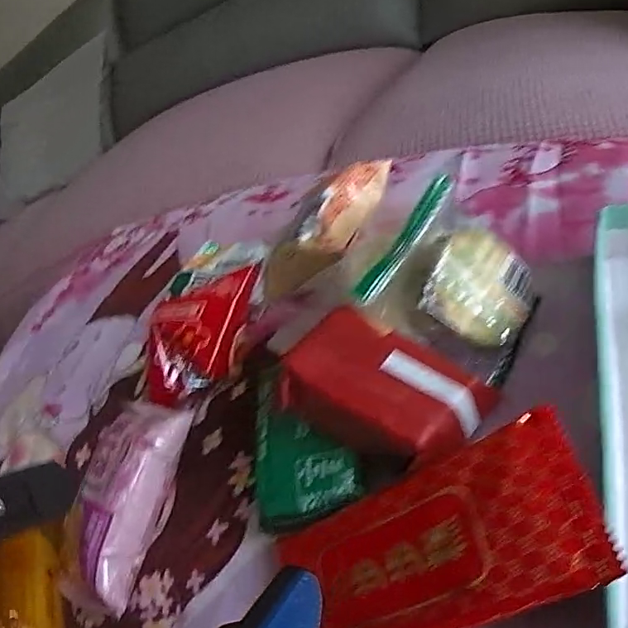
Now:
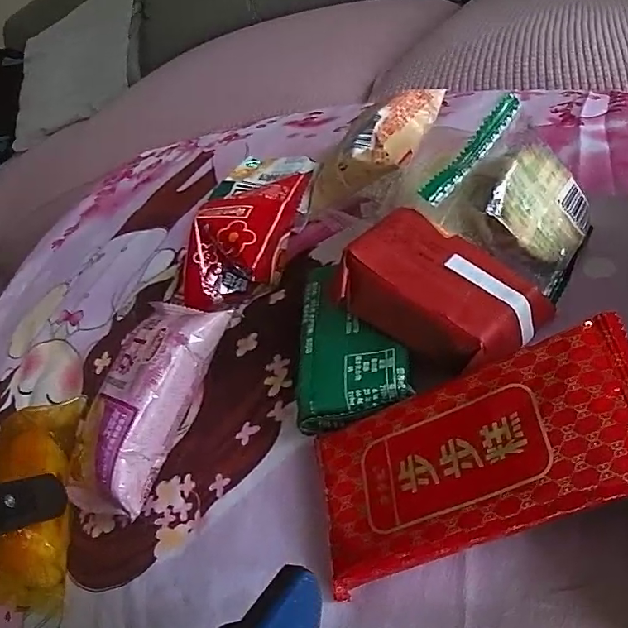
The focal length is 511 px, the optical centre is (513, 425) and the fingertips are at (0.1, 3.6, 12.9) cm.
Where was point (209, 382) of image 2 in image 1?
[179, 480]
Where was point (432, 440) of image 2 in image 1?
[379, 545]
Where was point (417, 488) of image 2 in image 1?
[368, 591]
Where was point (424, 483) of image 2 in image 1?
[374, 586]
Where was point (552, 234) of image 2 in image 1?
[493, 316]
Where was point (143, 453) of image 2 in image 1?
[123, 553]
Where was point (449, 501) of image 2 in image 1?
[398, 604]
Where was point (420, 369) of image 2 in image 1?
[370, 467]
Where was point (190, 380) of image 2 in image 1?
[161, 480]
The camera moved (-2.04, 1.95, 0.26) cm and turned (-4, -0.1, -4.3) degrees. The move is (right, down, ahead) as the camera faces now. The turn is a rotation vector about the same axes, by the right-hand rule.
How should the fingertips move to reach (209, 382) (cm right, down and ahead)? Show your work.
Same point in image 1: (179, 480)
Lens distortion: too large to triangulate
Depth by eye: about 20.6 cm
Right of the camera: about -14.1 cm
Down from the camera: about -2.0 cm
From the fingertips = (right, down, depth) - fingertips = (-14.1, -2.0, 20.6) - (0.1, 3.6, 12.9) = (-14.2, -5.6, 7.7) cm
Between the fingers? no
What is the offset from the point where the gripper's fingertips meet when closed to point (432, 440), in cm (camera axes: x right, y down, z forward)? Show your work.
Same point in image 1: (379, 545)
Lens distortion: too large to triangulate
Depth by eye: about 15.7 cm
Right of the camera = (x - centre x) * depth / focal length = (432 - 513) * 15.7 / 511 = -2.5 cm
Down from the camera = (y - centre y) * depth / focal length = (440 - 425) * 15.7 / 511 = 0.5 cm
From the fingertips = (right, down, depth) - fingertips = (-2.5, 0.5, 15.7) - (0.1, 3.6, 12.9) = (-2.6, -3.1, 2.8) cm
Between the fingers? no
